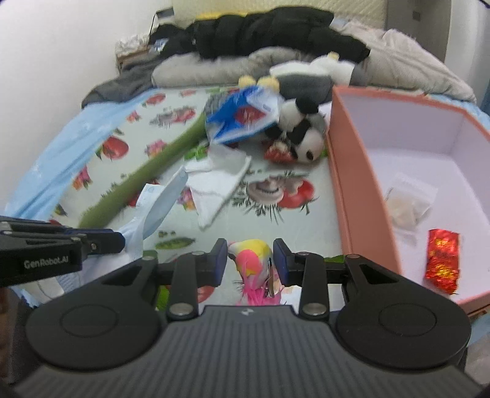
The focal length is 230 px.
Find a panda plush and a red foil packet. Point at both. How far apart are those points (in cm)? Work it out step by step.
Panda plush: at (298, 134), depth ≈ 35.3 cm
Red foil packet: at (439, 246), depth ≈ 22.3 cm
Offset in the image plane ≈ 24.7 cm
Depth offset = 35.3 - 22.3 = 13.0 cm
Distance = √(offset in the image plane² + depth offset²) = √(24.7² + 13.0²) = 27.9 cm
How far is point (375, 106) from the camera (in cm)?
33.2
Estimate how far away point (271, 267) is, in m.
0.14
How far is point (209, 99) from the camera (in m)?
0.49
